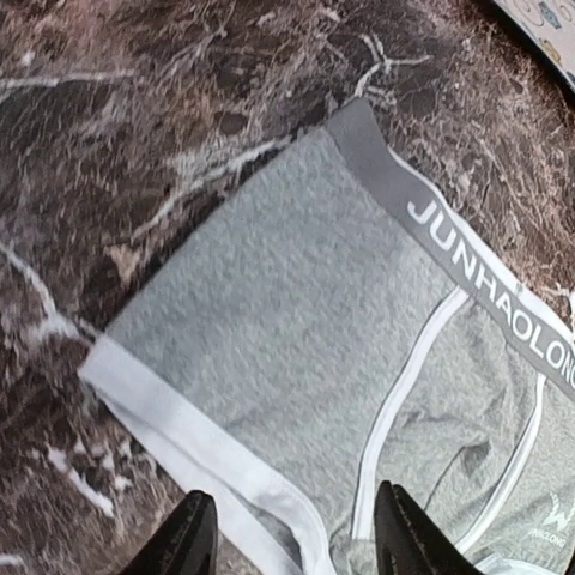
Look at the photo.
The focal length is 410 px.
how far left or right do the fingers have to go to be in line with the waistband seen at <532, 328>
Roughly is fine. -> 15 centimeters to the right
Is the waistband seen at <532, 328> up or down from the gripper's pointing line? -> Down
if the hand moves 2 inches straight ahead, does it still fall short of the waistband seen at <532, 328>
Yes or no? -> Yes
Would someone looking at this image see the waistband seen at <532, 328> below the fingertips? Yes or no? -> No
